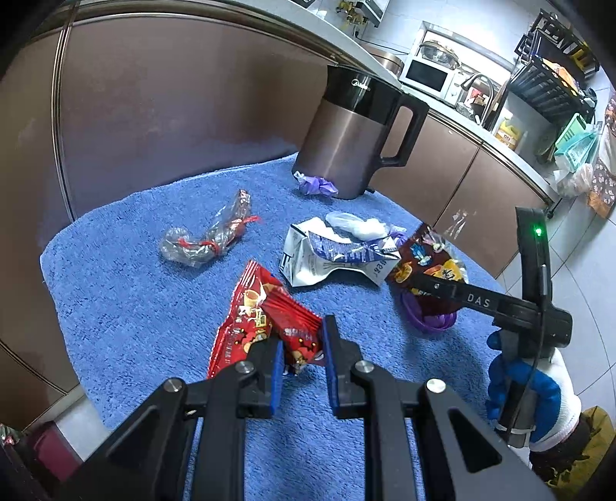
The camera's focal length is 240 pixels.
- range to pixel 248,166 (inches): 16.5
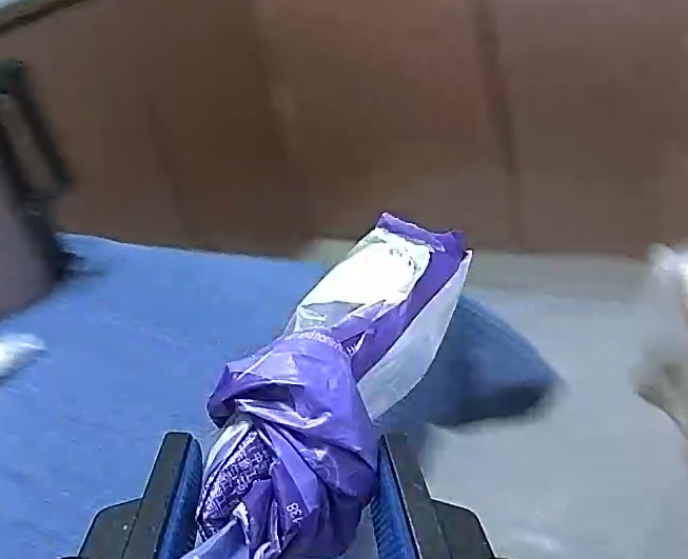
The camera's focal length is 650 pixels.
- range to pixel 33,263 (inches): 23.6
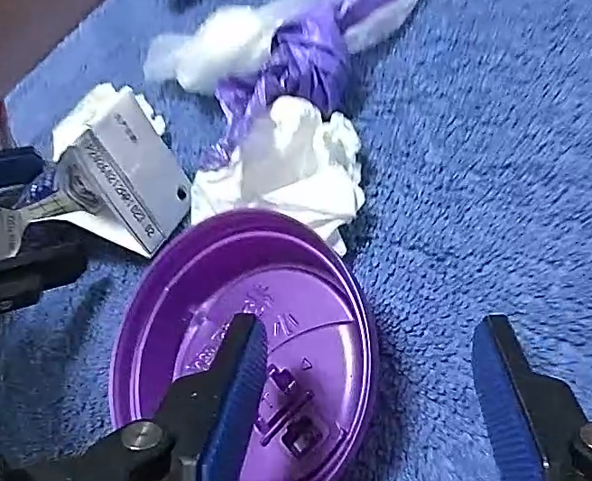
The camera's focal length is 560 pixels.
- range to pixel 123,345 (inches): 6.3
